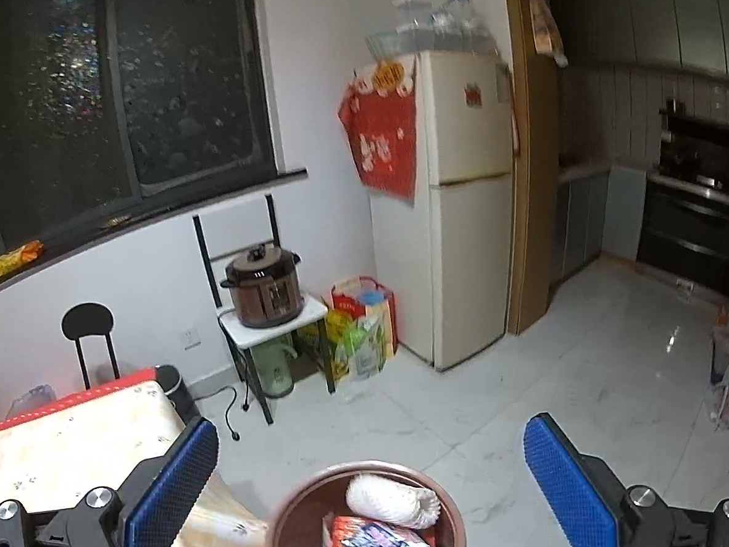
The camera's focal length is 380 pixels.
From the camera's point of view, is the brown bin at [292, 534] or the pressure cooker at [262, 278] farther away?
The pressure cooker.

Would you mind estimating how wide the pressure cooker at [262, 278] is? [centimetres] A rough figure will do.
26 centimetres.

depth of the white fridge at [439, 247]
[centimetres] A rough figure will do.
142 centimetres.

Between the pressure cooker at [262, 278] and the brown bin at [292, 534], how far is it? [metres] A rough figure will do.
0.97 metres.

